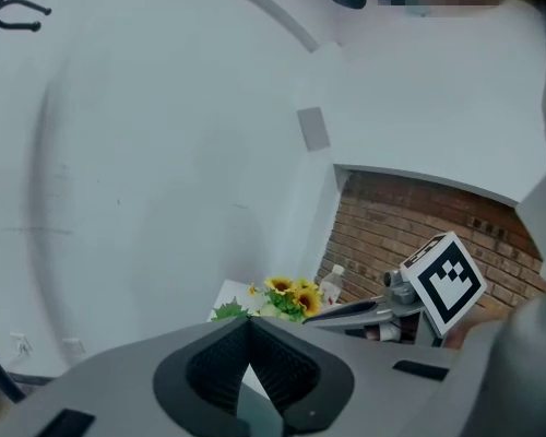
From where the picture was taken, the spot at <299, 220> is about 0.939 m away.
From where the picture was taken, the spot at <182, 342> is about 0.059 m away.
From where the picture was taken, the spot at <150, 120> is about 0.415 m away.
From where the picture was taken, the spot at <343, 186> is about 0.996 m away.
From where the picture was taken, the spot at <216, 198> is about 0.647 m away.
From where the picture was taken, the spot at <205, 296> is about 0.697 m away.
